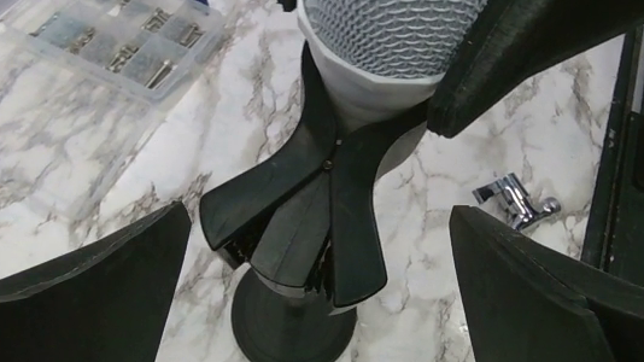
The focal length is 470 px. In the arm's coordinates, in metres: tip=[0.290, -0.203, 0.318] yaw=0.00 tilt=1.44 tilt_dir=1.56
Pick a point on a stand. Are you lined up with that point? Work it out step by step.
Stand: at (291, 330)
Going straight down, the gripper lands at: (321, 219)
Gap right in the picture: about -0.018 m
Gap up in the picture: about 0.027 m (measured parallel to the ground, though from here the point appears below the landing spot)
Picture right, in the arm's axes = (cos(yaw), sin(yaw)) = (cos(0.00), sin(0.00)) = (1.000, 0.000)
Picture up, in the arm's axes = (-sin(yaw), cos(yaw)) = (0.000, 1.000)
Move = gap right * picture right + gap up * picture up = -0.018 * (1.000, 0.000) + 0.027 * (0.000, 1.000) = (-0.018, 0.027) m
New position = tip + move = (0.290, -0.203) + (-0.018, 0.027) = (0.272, -0.176) m
Distance to move = sqrt((-0.018)^2 + 0.027^2) = 0.032 m
Lined up (within 0.02 m)? 0.032 >= 0.02, so no
